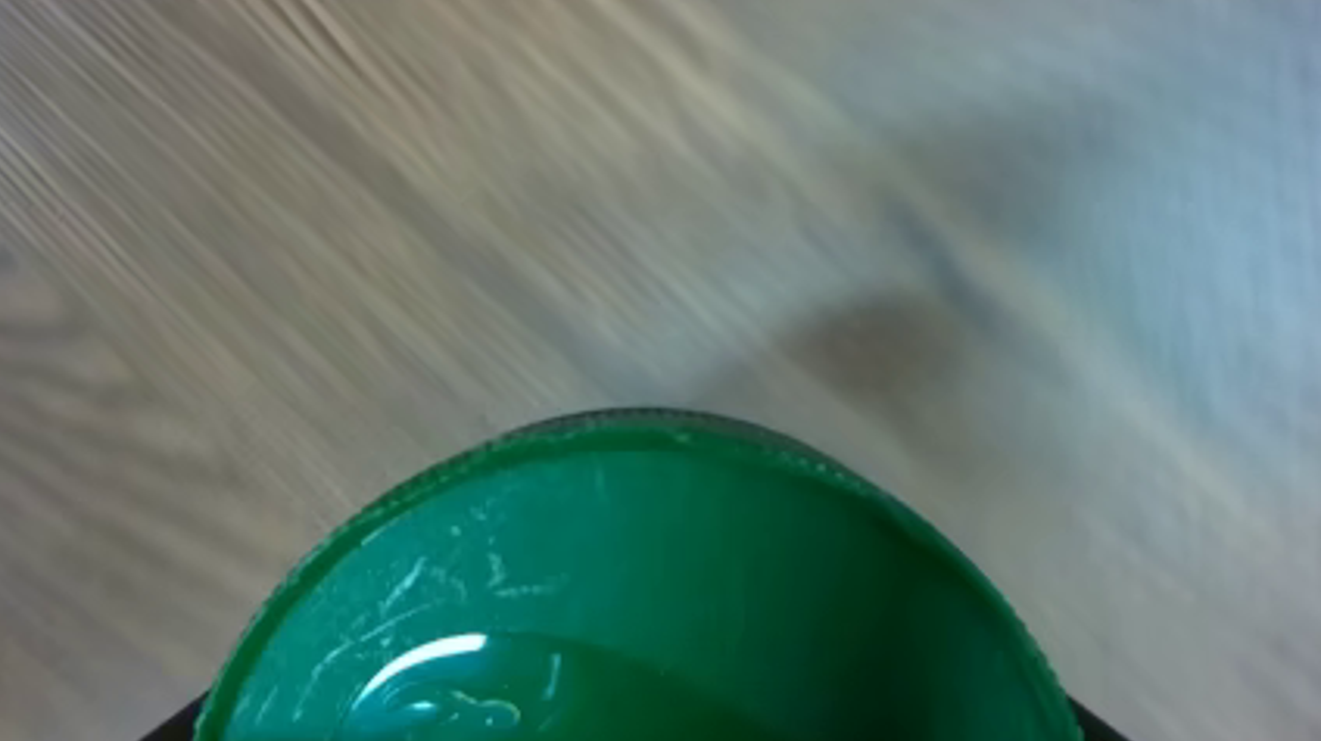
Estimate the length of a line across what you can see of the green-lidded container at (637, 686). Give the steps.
Real span ≈ 5.6 cm
Opposite edges: (226, 665), (1045, 668)
Apparent span = √((1045 - 226)² + (668 - 665)²) = 819 px
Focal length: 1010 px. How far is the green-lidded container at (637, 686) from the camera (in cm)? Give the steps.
Distance from the camera = focal length × real span / apparent span = 1010 × 5.6 / 819 = 6.9 cm
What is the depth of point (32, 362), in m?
0.288
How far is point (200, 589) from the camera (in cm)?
27.6
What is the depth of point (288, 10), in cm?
25.6
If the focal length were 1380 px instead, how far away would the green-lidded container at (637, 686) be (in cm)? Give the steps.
Distance from the camera = focal length × real span / apparent span = 1380 × 5.6 / 819 = 9.4 cm
